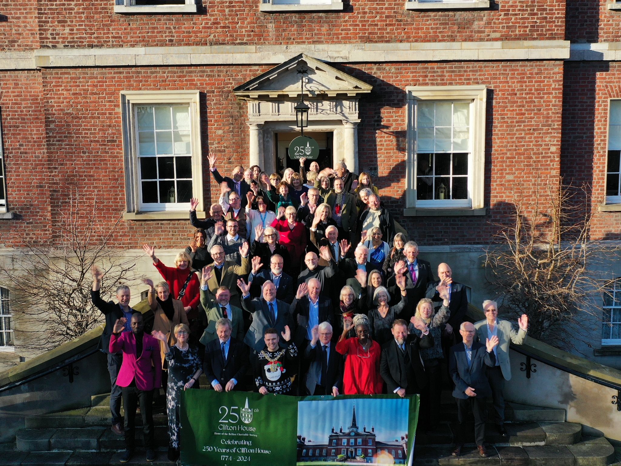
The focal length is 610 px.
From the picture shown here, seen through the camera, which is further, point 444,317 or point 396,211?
point 396,211

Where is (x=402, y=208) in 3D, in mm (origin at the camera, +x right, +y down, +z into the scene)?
(1787, -472, 11856)

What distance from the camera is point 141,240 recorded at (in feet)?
39.3

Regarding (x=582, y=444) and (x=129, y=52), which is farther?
(x=129, y=52)

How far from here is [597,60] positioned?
457 inches

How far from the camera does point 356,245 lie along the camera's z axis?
9563 mm

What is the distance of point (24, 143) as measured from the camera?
39.8ft

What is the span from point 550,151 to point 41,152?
9814mm

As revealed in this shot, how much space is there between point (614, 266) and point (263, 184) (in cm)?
707

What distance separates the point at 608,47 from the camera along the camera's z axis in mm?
11539

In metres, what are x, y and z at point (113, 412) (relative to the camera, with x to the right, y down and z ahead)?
(-2.49, 2.28, 7.80)

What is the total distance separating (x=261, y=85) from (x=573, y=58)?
5905 mm

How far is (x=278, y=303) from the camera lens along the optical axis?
7540 mm

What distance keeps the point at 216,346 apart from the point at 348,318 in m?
1.60

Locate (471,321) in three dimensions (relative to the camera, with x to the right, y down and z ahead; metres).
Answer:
(2.31, 1.27, 8.78)

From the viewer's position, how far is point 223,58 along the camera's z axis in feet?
37.7

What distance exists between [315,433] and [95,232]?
6.64m

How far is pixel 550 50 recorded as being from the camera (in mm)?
11225

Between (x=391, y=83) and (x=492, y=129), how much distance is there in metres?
2.11

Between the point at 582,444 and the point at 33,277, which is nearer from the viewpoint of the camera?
the point at 582,444

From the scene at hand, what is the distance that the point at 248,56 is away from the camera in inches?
453
